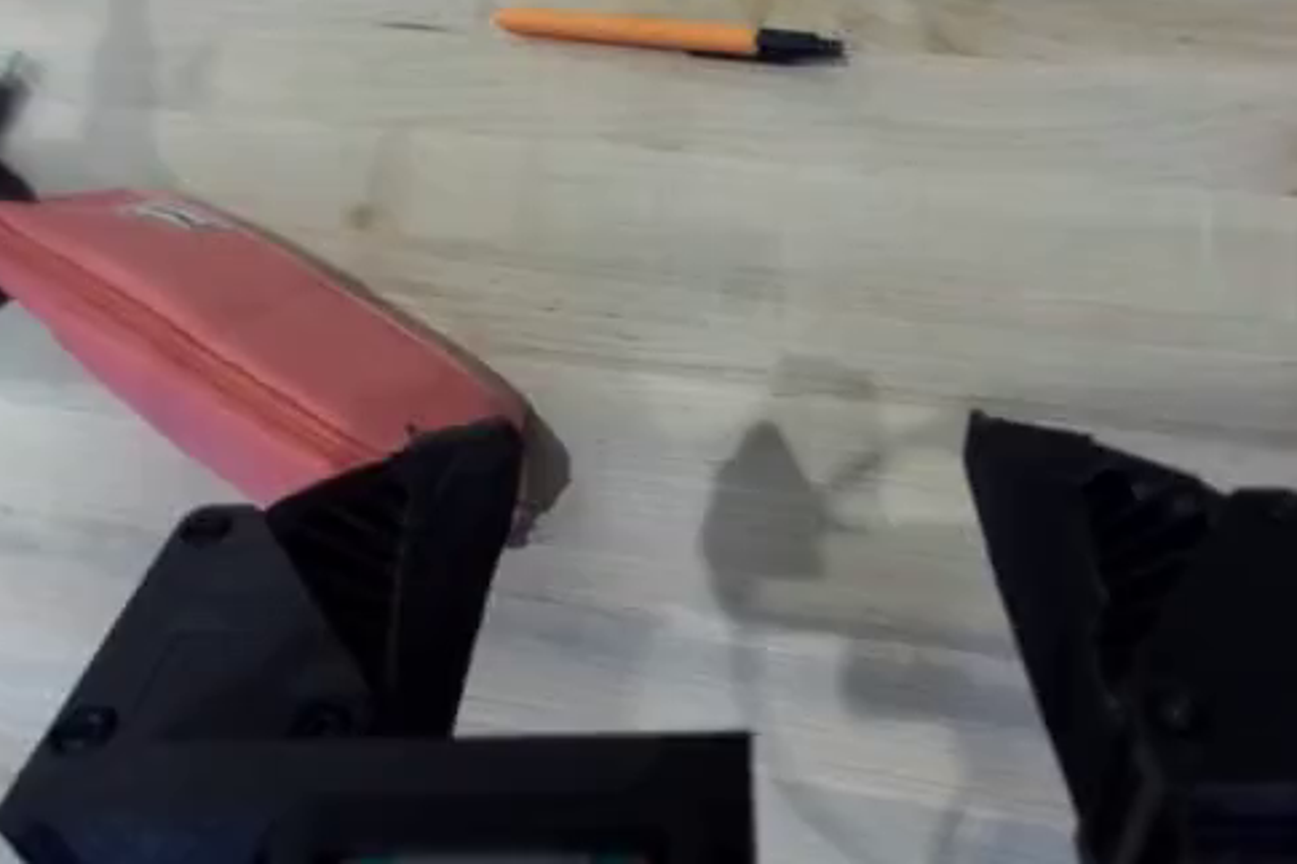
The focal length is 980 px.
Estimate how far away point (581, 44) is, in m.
0.407
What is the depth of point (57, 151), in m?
0.445
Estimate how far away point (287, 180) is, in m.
0.424
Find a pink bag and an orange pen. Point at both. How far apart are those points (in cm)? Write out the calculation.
Pink bag: at (287, 381), depth ≈ 32.3 cm
Orange pen: at (715, 38), depth ≈ 38.4 cm
Gap in the image plane ≈ 19.3 cm
Depth gap = 38.4 − 32.3 = 6.1 cm
Distance = √(gap in the image plane² + depth gap²) = √(19.3² + 6.1²) = 20.2 cm
